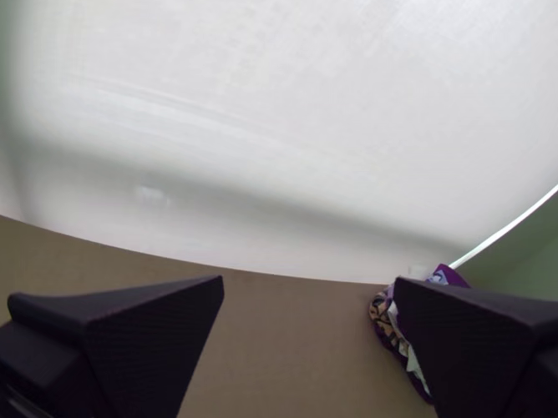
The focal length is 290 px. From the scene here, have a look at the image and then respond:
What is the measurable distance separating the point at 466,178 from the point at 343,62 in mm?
430

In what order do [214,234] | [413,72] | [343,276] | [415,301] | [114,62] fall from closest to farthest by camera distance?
[415,301] → [114,62] → [413,72] → [214,234] → [343,276]

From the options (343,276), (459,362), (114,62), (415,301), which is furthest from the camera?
(343,276)

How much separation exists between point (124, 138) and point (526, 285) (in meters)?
2.109

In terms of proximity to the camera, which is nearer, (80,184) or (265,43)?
(265,43)

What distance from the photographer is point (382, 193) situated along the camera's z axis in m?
0.554

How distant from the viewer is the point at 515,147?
481 millimetres

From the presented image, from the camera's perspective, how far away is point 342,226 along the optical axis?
631mm

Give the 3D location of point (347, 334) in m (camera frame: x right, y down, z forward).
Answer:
(0.142, 0.267, 0.560)

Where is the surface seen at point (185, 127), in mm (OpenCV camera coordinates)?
(-130, -112, 373)

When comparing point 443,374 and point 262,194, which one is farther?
point 262,194

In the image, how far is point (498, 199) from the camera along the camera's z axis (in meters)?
0.657

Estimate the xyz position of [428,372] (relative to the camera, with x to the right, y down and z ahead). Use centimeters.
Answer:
(4.7, 5.4, 7.4)

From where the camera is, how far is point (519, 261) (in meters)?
1.318

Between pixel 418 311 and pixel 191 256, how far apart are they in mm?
475

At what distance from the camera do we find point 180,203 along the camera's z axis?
19.36 inches

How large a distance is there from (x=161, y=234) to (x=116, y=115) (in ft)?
0.824

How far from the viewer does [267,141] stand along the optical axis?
0.416 m

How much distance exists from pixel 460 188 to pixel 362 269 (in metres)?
0.326

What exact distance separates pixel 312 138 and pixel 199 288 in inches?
14.44

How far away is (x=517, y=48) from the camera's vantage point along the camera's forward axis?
285 millimetres

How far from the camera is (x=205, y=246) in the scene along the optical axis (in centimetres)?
53.5

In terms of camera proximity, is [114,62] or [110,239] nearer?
[114,62]
